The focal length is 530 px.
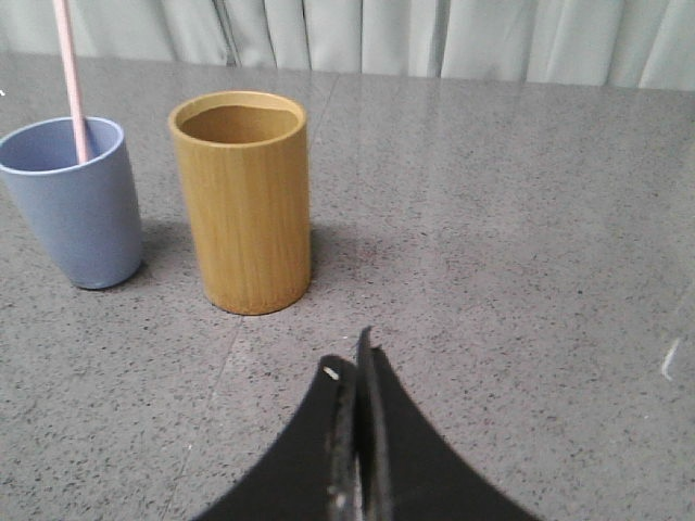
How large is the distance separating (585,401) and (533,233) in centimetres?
16.9

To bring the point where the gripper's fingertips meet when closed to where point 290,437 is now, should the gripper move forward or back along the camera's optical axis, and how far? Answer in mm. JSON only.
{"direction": "back", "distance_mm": 36}

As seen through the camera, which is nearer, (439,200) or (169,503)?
(169,503)

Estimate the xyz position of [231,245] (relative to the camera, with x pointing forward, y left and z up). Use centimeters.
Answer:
(33.4, 7.0, 0.1)

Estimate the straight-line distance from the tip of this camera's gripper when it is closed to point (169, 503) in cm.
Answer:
20.0

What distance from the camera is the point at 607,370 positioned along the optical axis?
33.6 centimetres

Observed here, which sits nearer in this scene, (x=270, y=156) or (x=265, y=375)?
(x=270, y=156)

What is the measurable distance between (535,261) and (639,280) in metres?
0.074

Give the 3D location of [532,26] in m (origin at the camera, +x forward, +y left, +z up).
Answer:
(0.685, -0.240, 0.281)

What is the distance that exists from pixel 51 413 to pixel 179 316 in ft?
0.311

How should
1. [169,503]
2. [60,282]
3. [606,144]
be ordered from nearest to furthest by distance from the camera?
1. [169,503]
2. [60,282]
3. [606,144]

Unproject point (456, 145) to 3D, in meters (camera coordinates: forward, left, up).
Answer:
(0.579, -0.122, 0.110)

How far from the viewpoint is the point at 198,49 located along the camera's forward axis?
0.759 meters

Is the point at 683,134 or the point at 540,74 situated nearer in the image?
the point at 683,134

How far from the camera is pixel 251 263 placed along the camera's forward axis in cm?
34.3

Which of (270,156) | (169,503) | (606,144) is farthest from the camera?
(606,144)

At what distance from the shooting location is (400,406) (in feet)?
0.291

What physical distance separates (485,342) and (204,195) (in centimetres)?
20.3

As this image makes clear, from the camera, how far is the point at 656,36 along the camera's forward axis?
669 mm

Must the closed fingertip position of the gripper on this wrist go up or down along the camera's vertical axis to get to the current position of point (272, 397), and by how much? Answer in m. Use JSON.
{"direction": "down", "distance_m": 0.057}

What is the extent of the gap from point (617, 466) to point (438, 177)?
0.307 m

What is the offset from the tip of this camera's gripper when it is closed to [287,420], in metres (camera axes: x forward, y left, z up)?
(0.189, 0.035, -0.067)

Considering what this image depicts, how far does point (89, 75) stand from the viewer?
727 mm

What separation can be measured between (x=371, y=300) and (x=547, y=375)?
4.92 inches

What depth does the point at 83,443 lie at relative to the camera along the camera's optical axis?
0.965ft

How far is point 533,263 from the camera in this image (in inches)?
16.55

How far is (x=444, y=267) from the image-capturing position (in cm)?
41.6
